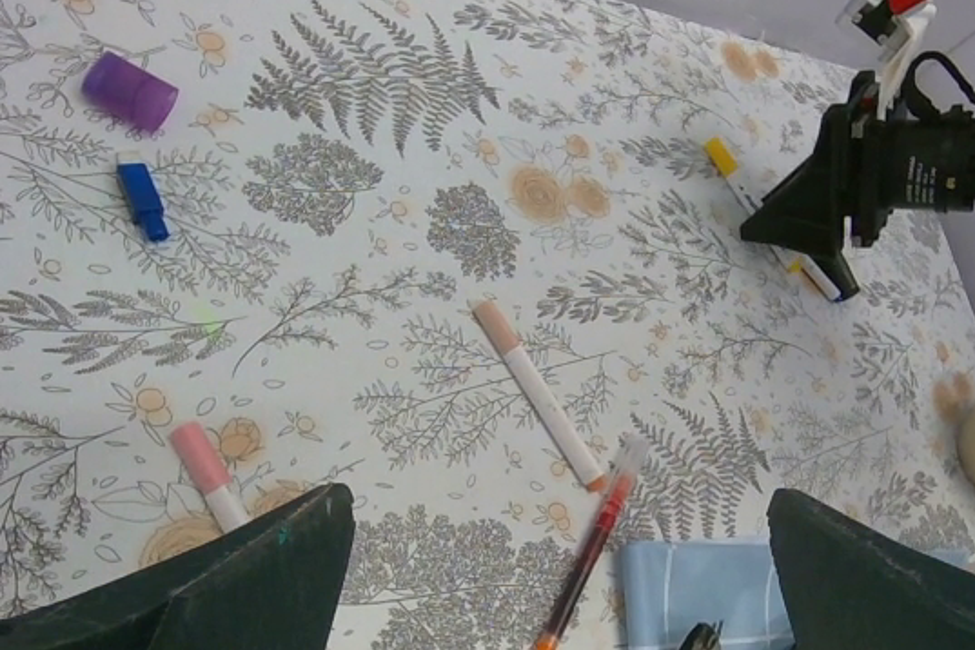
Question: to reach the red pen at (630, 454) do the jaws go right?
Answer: yep

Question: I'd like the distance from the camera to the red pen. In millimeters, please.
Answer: 422

